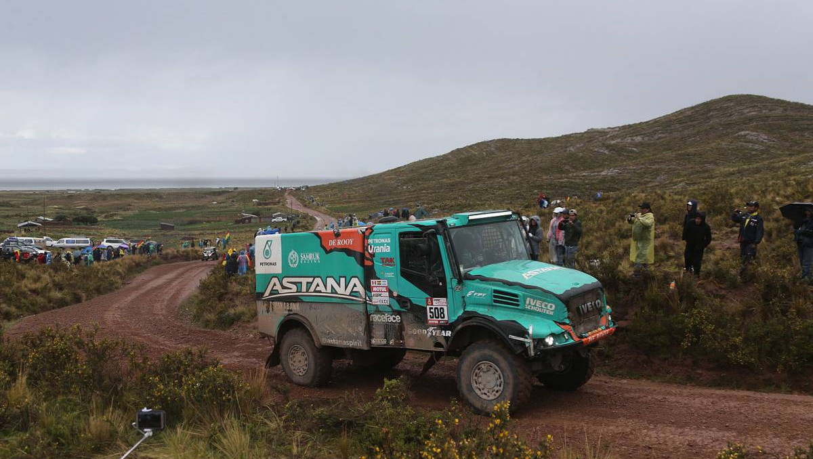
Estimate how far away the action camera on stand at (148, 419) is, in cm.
581.6
